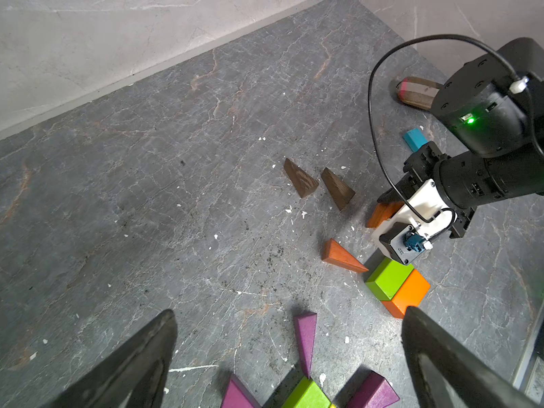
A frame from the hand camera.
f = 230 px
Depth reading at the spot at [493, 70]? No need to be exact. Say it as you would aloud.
Fifteen centimetres.
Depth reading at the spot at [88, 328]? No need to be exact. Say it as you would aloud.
Twenty-eight centimetres.
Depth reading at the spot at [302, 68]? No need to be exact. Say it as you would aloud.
Forty-six centimetres.
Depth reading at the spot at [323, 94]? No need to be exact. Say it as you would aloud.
Forty-four centimetres.
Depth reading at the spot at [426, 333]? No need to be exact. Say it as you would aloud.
Eight centimetres.
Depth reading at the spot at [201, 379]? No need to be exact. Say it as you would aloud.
Twenty-seven centimetres.
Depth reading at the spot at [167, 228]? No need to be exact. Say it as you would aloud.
Thirty-two centimetres.
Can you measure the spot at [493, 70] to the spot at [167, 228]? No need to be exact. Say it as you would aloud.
Thirty-seven centimetres.
